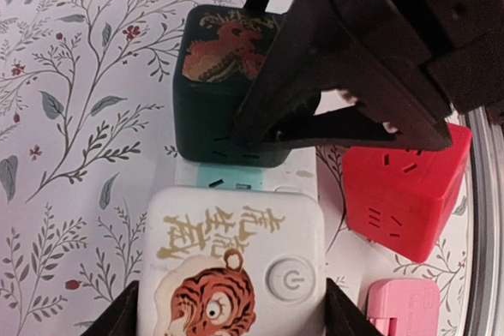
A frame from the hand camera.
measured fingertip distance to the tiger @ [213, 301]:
2 centimeters
